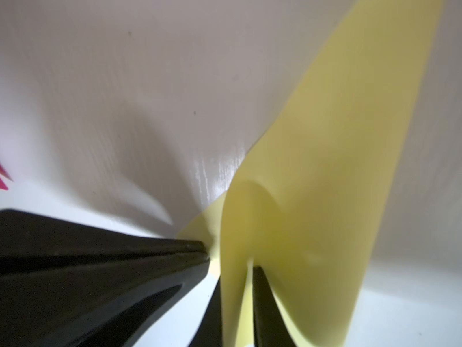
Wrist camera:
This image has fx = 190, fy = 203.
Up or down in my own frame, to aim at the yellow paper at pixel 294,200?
Up

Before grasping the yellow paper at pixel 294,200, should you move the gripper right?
Yes

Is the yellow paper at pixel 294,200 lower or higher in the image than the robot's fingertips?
Higher

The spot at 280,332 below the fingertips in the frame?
Yes

